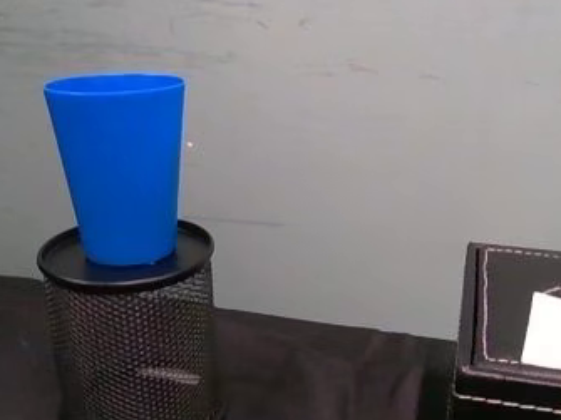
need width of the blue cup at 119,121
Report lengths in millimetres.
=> 50 mm
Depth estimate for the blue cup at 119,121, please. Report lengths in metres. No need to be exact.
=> 0.27 m
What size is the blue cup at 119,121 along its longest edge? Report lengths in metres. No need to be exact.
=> 0.09 m
